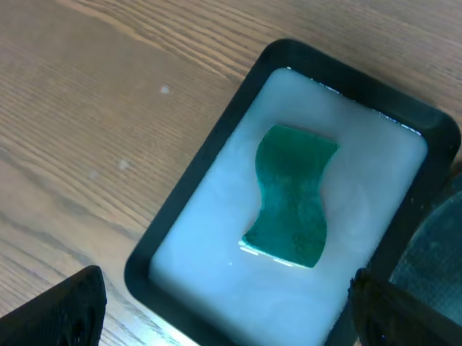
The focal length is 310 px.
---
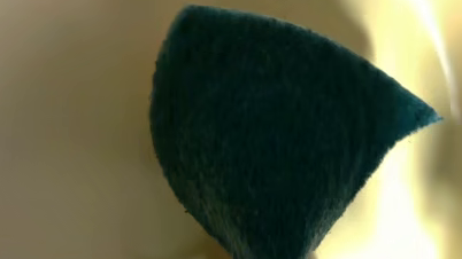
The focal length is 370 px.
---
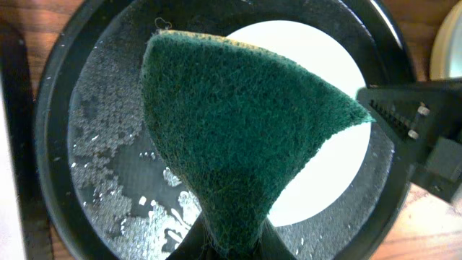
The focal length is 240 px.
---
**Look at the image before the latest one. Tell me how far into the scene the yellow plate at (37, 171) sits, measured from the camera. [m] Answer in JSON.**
{"estimate_m": 0.093}

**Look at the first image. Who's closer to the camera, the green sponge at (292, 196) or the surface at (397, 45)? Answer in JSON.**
{"estimate": "green sponge at (292, 196)"}

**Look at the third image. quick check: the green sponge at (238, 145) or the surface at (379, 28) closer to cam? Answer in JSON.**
{"estimate": "green sponge at (238, 145)"}

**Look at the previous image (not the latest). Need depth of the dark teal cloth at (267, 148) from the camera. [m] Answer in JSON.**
{"estimate_m": 0.072}

